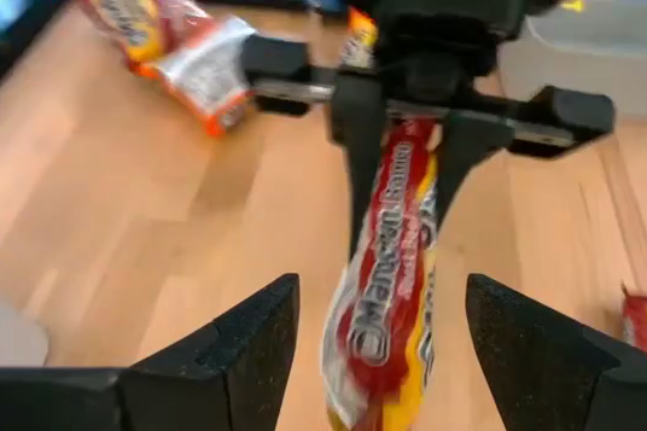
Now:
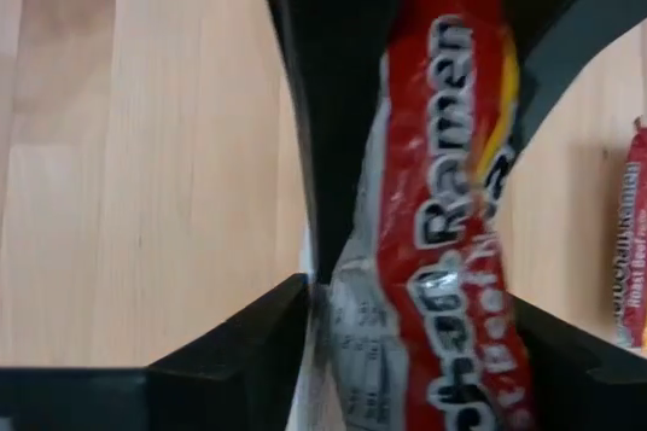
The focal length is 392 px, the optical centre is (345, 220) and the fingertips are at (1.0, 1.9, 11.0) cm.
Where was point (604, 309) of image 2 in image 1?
out of view
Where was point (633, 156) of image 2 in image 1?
[626, 313]
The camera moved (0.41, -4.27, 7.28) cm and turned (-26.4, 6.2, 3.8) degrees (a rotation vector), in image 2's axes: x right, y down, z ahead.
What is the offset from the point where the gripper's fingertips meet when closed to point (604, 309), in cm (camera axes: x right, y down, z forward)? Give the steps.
In image 1: out of view, so can't triangulate
Estimated depth ≈ 24.2 cm
Right of the camera ≈ 16.2 cm
Down from the camera ≈ 5.6 cm
From the fingertips = (right, down, depth) − fingertips = (16.2, 5.6, 24.2) − (1.0, 1.9, 11.0) = (15.2, 3.7, 13.2) cm
Would the fingertips close on that exact spot? no
